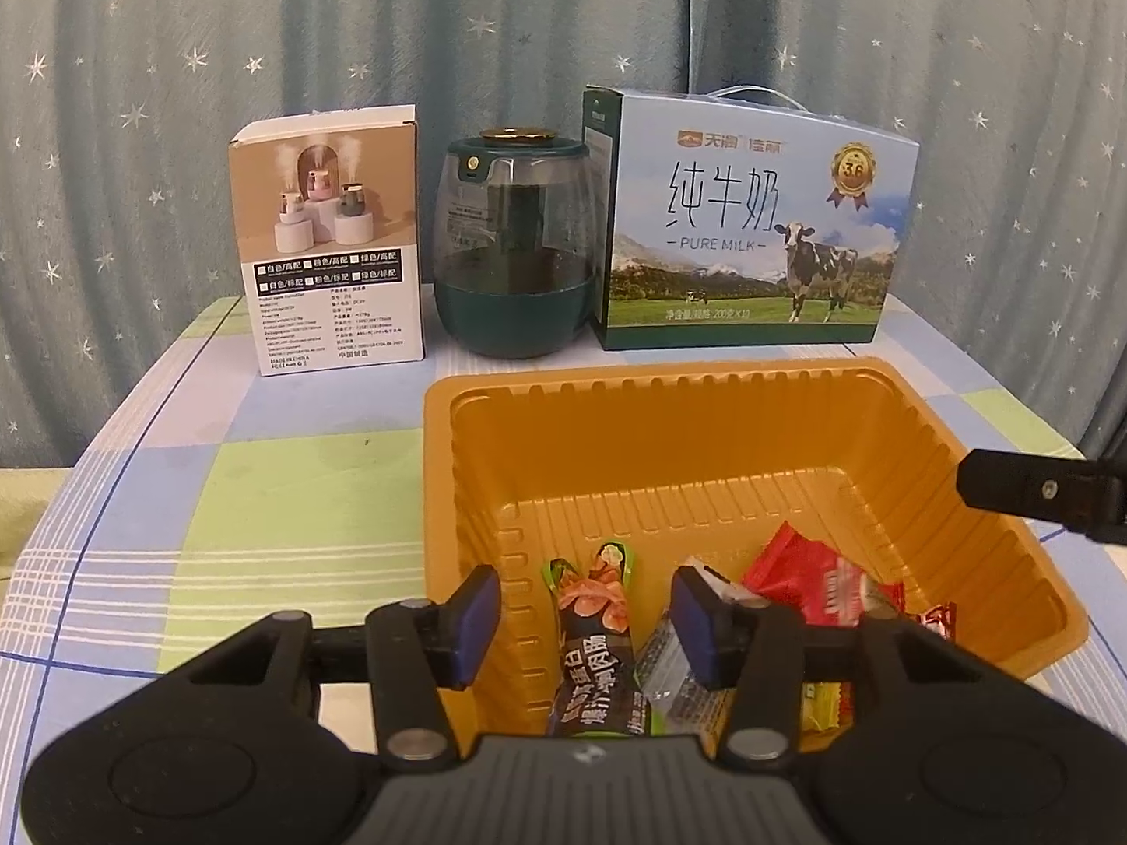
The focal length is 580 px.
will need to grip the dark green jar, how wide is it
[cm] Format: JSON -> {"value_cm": 11.6}
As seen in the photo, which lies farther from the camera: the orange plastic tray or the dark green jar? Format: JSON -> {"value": "dark green jar"}
